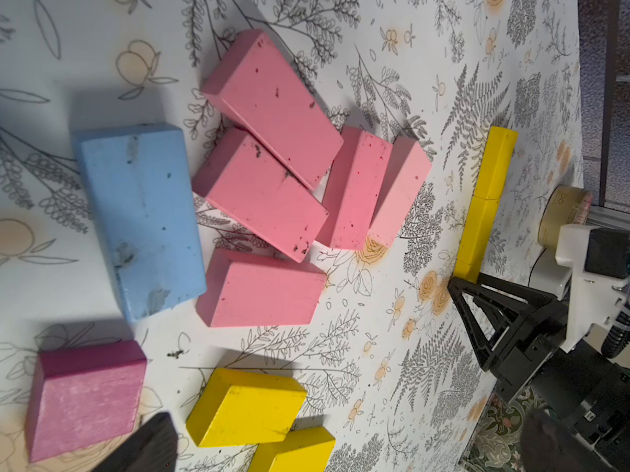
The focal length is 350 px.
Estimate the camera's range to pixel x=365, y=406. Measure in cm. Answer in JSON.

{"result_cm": 30.0}

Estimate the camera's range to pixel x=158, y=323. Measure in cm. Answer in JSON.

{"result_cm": 15.3}

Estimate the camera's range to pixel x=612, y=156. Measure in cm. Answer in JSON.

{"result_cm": 57.6}

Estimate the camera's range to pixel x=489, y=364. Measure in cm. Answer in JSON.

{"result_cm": 29.0}

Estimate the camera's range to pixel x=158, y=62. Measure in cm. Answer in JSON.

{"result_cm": 12.2}

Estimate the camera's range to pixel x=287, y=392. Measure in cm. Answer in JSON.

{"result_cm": 20.0}

